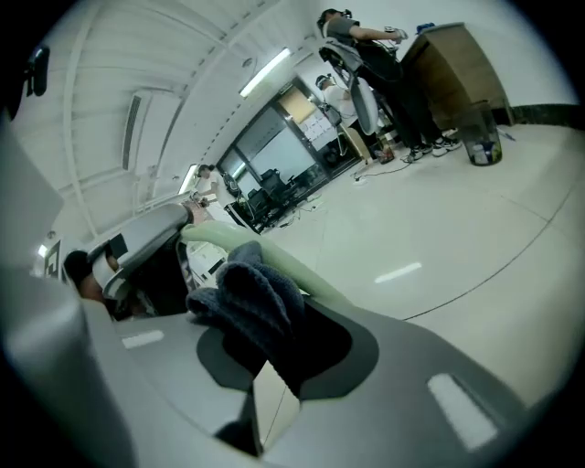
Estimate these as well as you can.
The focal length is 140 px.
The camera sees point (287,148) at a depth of 11 ft.
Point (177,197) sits 12 ft from the camera.
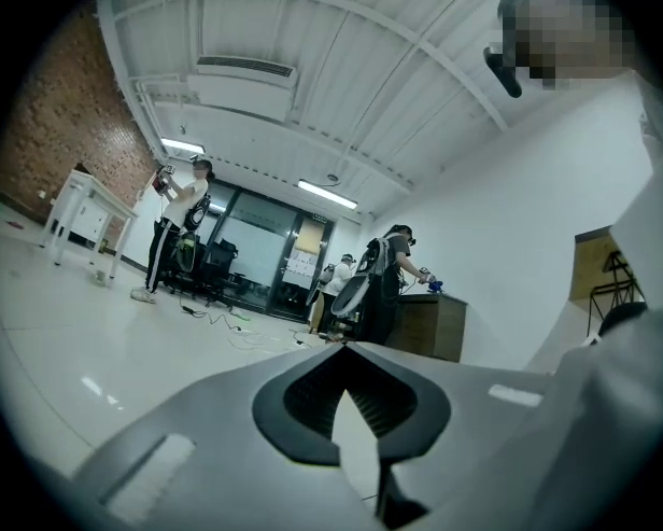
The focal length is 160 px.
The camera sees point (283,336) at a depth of 6 ft.
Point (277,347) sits 4 ft from the camera.
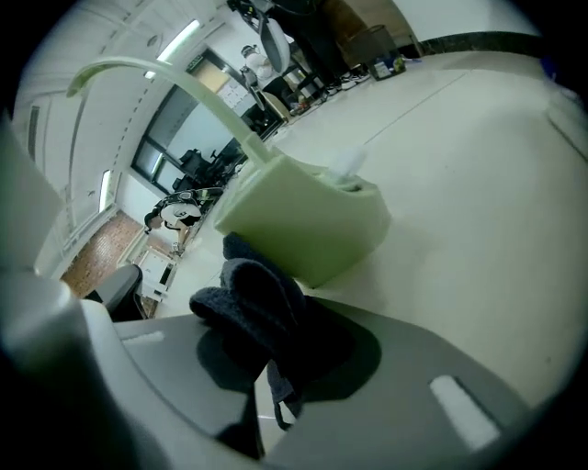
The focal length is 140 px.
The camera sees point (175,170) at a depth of 9 ft.
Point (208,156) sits 9 ft from the camera.
